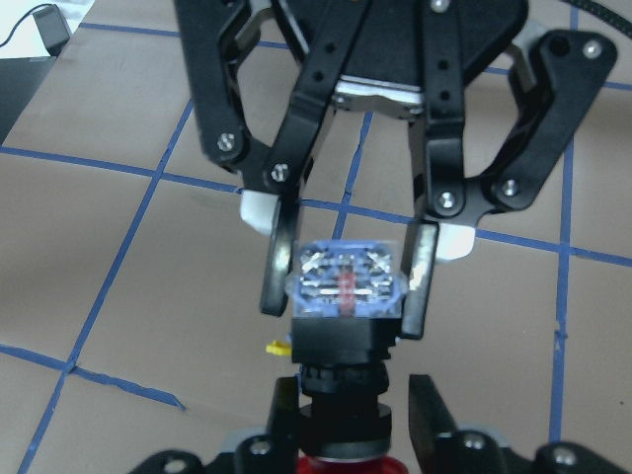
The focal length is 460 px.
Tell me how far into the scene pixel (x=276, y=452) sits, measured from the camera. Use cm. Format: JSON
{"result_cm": 11.0}
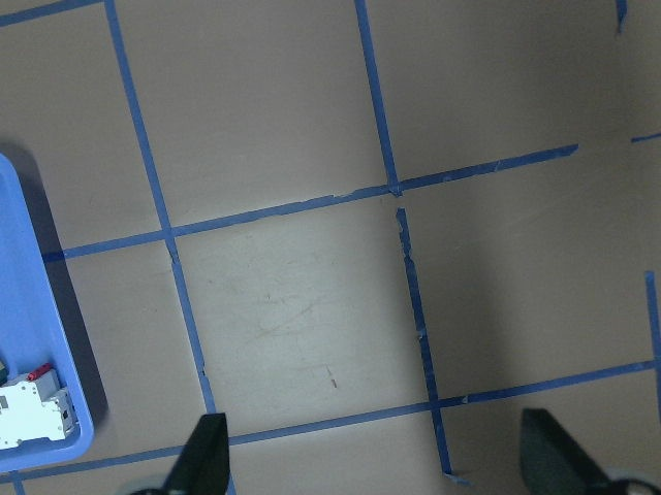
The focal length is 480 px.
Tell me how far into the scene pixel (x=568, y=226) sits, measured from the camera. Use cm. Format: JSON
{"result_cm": 49.0}
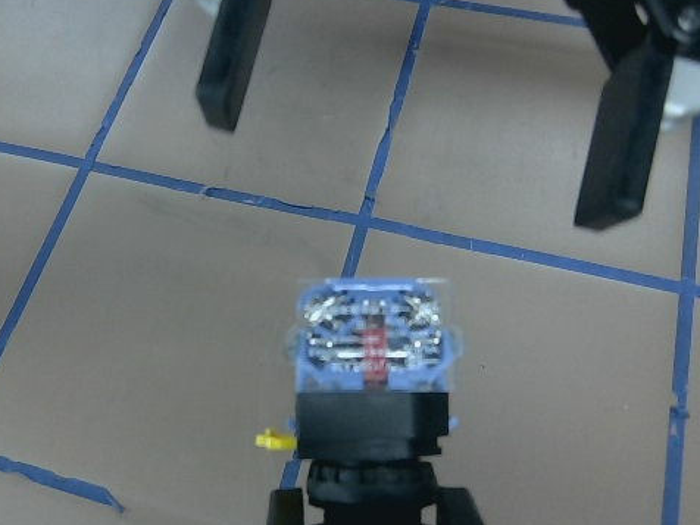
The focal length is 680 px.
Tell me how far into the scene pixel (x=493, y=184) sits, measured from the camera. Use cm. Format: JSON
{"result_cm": 54.8}
